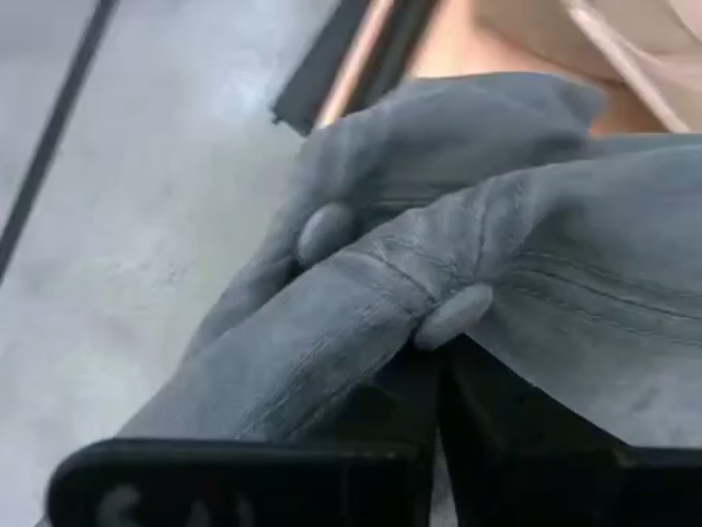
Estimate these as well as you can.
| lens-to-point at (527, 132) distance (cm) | 12.7 |
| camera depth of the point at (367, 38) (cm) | 26.5 |
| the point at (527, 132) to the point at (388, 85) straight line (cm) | 15.2 |
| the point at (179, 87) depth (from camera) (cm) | 136.1 |
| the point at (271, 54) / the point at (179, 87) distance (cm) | 28.3 |
